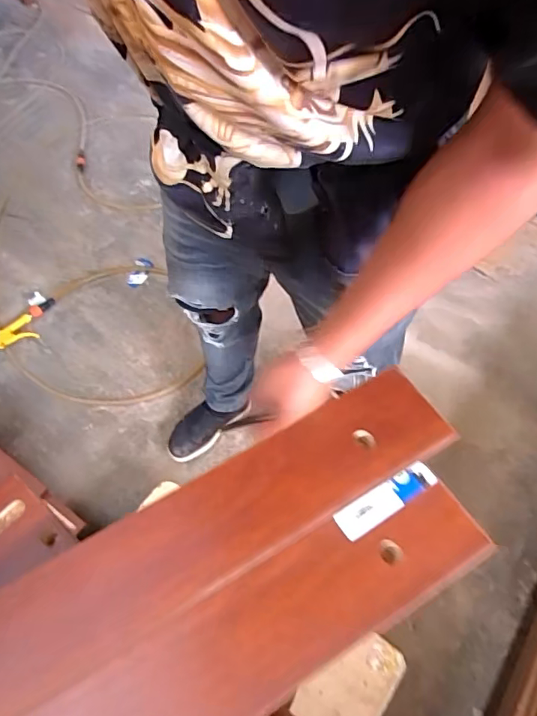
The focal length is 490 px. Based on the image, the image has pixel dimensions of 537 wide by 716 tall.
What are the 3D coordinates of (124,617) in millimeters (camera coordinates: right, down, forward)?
(-75, 134, 239)

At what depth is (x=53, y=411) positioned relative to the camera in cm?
123.3

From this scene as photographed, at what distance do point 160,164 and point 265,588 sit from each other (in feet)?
1.702

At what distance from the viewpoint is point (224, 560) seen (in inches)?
10.37

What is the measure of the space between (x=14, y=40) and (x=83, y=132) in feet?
2.158

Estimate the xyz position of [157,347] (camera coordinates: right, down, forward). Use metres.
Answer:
(-0.307, -0.023, 1.334)

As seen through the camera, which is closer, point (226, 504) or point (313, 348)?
point (226, 504)

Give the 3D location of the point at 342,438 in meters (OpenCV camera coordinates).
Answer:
(0.045, 0.051, 0.308)

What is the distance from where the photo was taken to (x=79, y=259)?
1468 mm

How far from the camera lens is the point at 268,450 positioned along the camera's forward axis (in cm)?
29.7

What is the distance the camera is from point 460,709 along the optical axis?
94.7 centimetres

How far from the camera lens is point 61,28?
2.037 m

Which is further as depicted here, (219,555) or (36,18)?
(36,18)

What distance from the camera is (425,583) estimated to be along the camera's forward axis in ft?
0.869

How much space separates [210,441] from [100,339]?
18.04 inches

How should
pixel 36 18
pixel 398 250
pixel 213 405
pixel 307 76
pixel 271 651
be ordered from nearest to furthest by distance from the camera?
pixel 271 651
pixel 307 76
pixel 398 250
pixel 213 405
pixel 36 18

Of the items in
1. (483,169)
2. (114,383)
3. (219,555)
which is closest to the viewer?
(219,555)

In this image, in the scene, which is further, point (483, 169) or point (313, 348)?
point (313, 348)

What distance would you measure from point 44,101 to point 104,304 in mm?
979

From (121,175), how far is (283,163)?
136.5 cm

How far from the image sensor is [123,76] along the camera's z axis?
188.8 cm

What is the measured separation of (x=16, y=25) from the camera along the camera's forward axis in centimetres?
204.2

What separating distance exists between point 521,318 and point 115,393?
113.6cm
